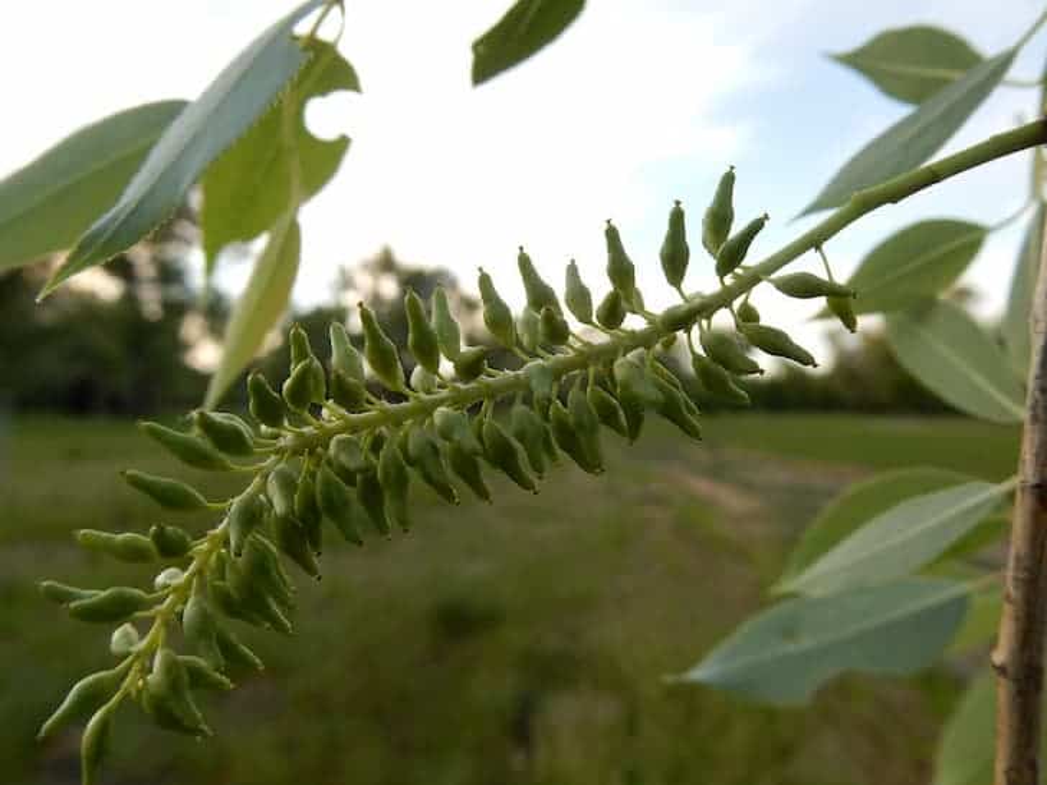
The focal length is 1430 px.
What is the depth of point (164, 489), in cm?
8.4
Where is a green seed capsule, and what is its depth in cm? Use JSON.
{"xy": [394, 485], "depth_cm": 8.4}
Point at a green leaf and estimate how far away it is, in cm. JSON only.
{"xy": [836, 639], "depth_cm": 14.0}
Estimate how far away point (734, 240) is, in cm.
8.3
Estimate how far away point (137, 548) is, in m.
0.083
